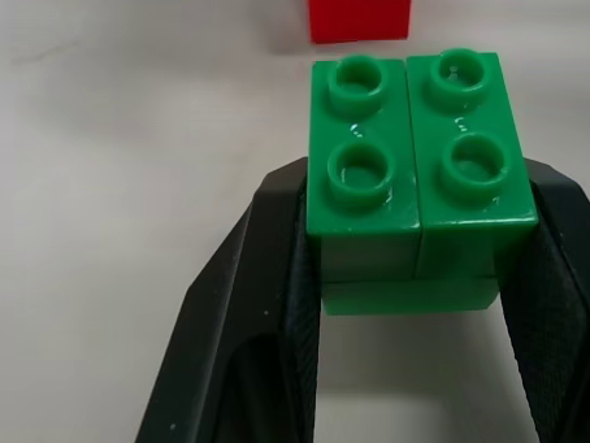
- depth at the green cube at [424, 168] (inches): 3.0
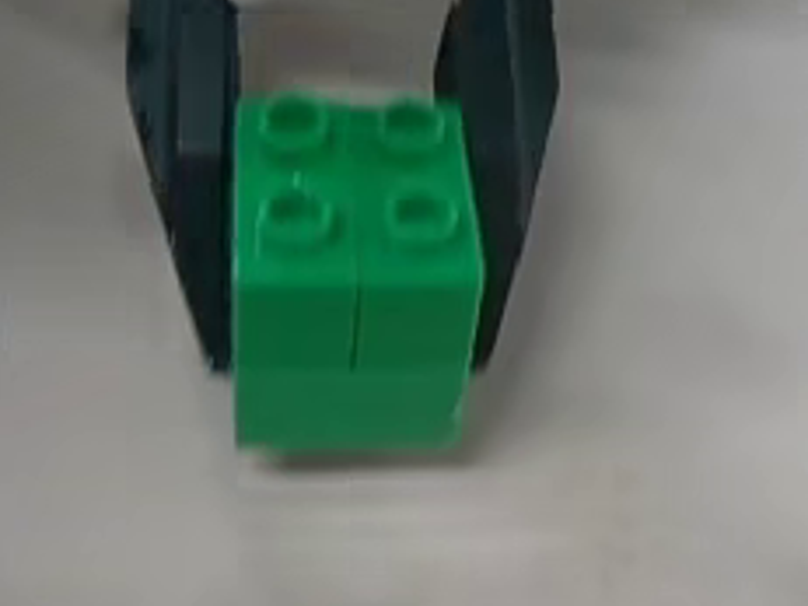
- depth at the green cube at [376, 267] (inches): 6.8
